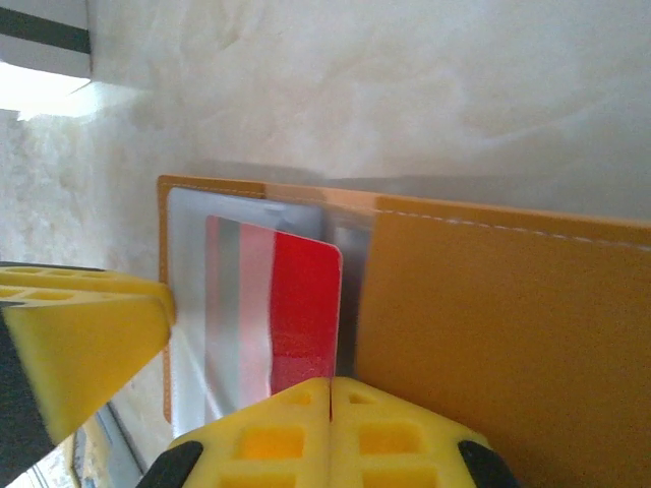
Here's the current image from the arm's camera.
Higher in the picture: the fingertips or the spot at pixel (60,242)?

In the picture, the spot at pixel (60,242) appears higher than the fingertips.

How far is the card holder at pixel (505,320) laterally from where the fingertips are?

3 centimeters right, approximately.

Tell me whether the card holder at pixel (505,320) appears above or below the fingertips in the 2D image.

In the 2D image, the card holder at pixel (505,320) is above the fingertips.

